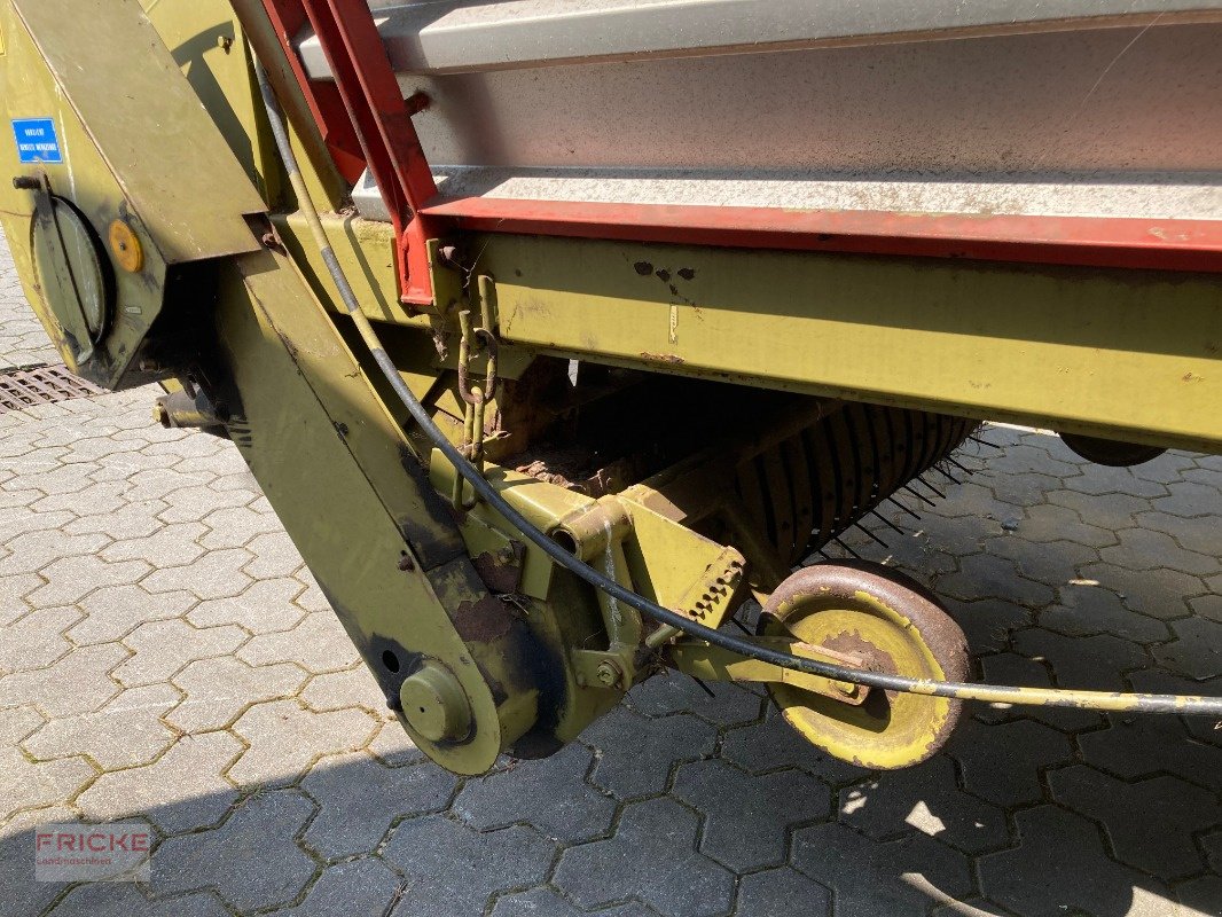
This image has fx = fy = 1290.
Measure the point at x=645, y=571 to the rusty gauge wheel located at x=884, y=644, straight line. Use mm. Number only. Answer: 315
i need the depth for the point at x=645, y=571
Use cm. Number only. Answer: 164.9
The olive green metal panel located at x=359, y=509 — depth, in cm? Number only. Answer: 164.7
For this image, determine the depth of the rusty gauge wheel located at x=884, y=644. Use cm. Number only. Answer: 152.2
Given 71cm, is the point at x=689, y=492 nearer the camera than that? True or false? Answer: false
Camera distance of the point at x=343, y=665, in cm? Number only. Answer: 240.4
